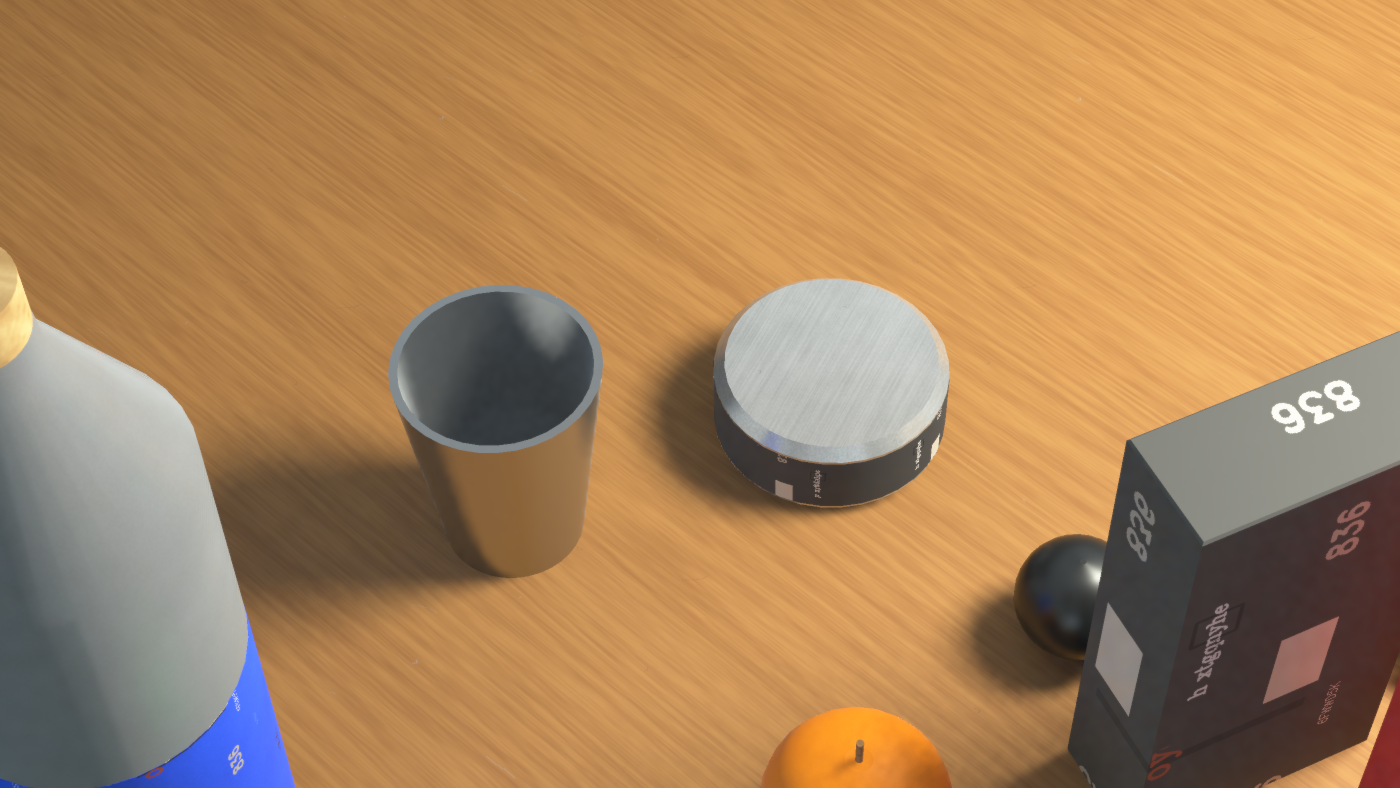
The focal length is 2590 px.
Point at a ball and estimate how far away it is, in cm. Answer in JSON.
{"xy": [1060, 593], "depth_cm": 86.2}
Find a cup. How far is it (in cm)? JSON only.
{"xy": [496, 396], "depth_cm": 91.6}
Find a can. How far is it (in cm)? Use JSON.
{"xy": [830, 392], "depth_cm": 92.0}
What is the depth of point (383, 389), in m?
0.968
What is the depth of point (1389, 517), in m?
0.748
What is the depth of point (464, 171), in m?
1.036
